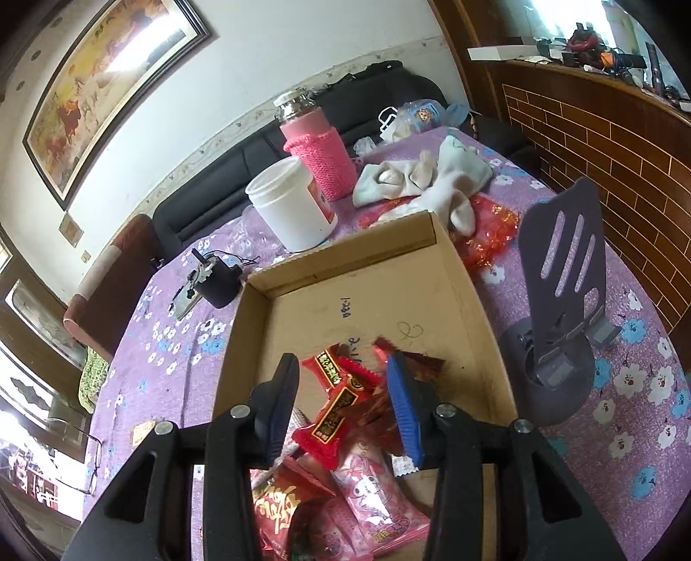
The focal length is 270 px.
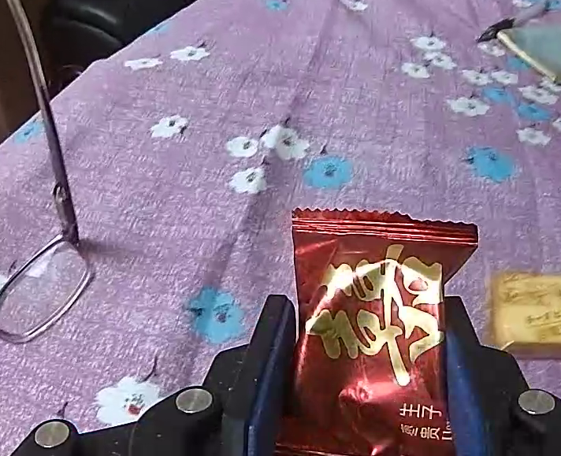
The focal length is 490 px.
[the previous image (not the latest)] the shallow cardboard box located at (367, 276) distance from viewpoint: 25 cm
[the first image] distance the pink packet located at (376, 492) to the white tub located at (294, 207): 29 cm
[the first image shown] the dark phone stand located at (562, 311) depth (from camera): 9 cm
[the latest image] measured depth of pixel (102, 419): 16 cm
